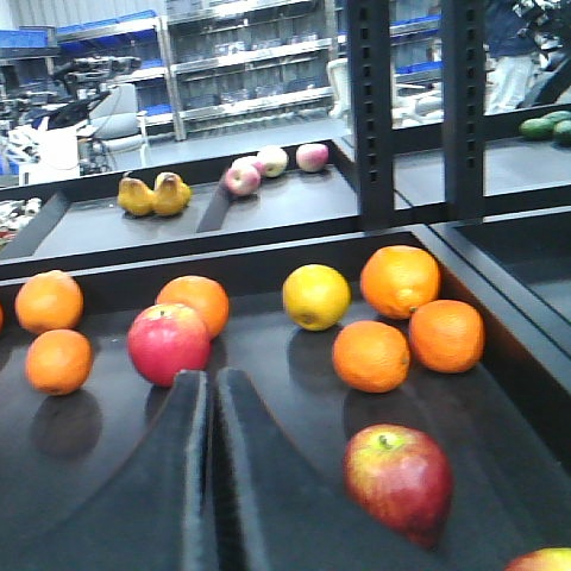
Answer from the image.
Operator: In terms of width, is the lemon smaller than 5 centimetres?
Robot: No
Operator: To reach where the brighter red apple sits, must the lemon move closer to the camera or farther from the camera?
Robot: Closer
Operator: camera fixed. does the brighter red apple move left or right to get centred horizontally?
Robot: Left
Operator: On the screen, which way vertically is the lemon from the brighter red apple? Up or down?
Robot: Up
